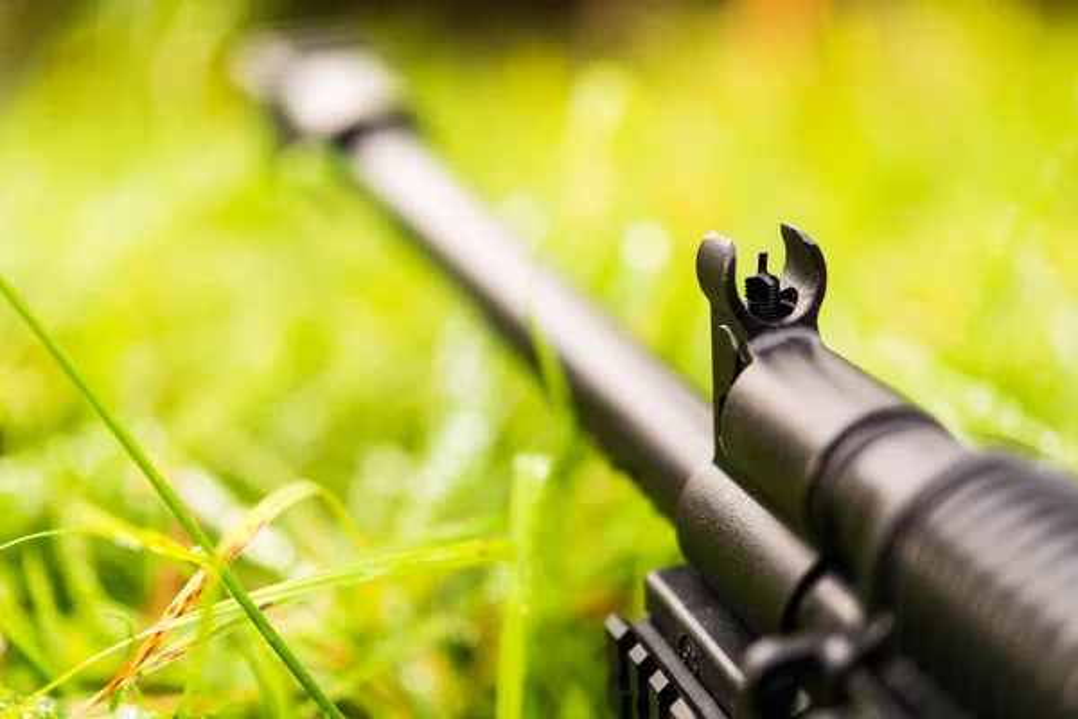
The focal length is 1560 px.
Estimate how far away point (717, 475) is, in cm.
34.4
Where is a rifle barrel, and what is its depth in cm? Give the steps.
Position in the image: (545, 317)
Edges: (365, 133), (696, 468)
Size in the image = √((696 - 365)² + (468 - 133)²) = 471 px
True size ≈ 13.9 cm
Distance from the camera = focal length · true size / size in the image = 1560 · 13.9 / 471 = 46.0 cm
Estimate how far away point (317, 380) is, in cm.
58.8
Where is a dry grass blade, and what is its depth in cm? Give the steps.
Position in the image: (304, 588)
Edges: (17, 710), (502, 538)
Size in the image = √((502 - 17)² + (710 - 538)²) = 515 px
True size ≈ 12.2 cm
Distance from the camera = focal length · true size / size in the image = 1560 · 12.2 / 515 = 37.0 cm
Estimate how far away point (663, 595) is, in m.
0.349
